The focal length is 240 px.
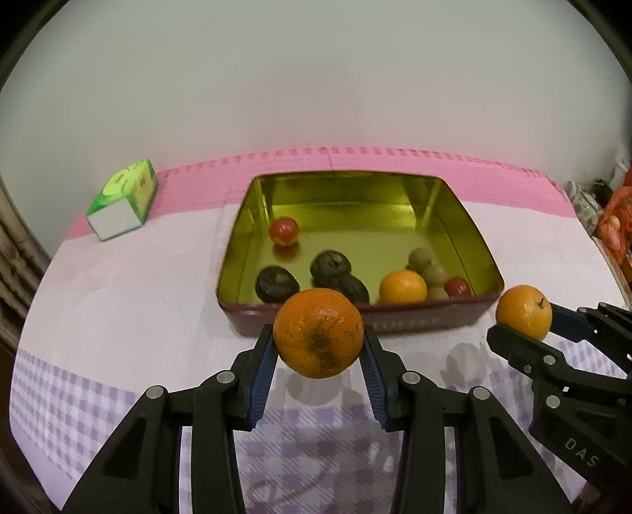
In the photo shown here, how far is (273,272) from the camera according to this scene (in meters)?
0.206

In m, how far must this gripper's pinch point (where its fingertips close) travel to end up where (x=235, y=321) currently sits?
0.079

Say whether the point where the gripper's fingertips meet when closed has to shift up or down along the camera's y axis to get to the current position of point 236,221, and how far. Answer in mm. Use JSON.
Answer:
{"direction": "up", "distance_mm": 78}

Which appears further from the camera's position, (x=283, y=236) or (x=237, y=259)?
(x=283, y=236)

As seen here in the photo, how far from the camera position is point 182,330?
199 millimetres

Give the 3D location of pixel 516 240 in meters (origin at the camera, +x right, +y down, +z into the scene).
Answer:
(0.291, -0.040, 0.267)

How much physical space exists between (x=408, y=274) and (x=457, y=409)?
142 mm

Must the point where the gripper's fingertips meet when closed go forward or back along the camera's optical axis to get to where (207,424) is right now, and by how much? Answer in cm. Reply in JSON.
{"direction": "back", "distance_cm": 7.7}

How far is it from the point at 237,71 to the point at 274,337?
41.5 cm

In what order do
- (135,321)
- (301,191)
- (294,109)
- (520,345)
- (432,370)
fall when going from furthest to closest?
1. (294,109)
2. (301,191)
3. (135,321)
4. (432,370)
5. (520,345)

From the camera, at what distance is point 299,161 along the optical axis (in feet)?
1.256

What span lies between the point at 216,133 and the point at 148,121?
151mm

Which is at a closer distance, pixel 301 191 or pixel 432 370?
pixel 432 370

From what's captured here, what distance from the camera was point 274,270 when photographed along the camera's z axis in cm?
20.7

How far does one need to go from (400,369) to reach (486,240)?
0.910 ft

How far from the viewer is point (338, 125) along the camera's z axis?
38.2 cm

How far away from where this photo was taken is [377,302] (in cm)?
21.7

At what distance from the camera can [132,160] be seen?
1.213 feet

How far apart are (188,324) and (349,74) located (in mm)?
427

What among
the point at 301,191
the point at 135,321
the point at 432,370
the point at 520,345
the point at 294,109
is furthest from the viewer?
the point at 294,109

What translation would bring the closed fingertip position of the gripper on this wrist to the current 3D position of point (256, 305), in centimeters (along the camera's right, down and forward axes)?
(-4.1, -0.9, 3.0)

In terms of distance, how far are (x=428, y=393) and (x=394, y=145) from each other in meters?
0.456

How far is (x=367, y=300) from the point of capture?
0.192 m

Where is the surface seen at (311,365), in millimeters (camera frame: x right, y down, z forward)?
(-2, 42, 98)

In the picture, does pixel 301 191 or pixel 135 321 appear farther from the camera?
pixel 301 191

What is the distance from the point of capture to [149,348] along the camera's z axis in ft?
0.607

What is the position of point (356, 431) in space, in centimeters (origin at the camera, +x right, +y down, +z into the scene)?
(2.9, 12.1, 14.7)
